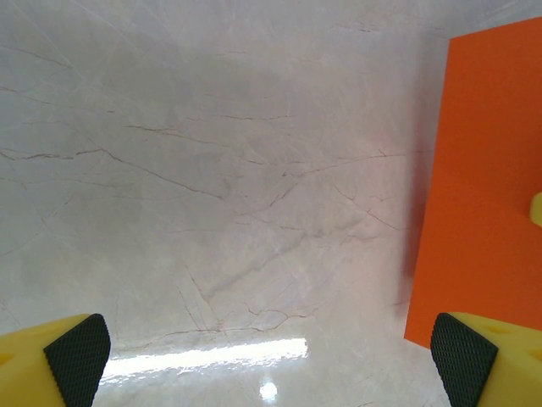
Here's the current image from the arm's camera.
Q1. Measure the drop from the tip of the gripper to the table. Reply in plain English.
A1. The drop is 8.0 cm.

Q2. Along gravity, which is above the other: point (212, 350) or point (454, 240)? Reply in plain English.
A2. It's point (454, 240).

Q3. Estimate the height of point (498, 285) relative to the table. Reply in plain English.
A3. It's 5.6 cm up.

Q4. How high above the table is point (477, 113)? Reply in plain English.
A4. Its height is 4.1 cm.

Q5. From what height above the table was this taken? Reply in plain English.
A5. The camera is at 16.4 cm.

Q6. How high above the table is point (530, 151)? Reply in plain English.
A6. It's 6.5 cm up.

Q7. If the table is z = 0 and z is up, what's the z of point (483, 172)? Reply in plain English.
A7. It's 4.5 cm up.

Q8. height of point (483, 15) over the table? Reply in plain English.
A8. Its height is 0.0 cm.

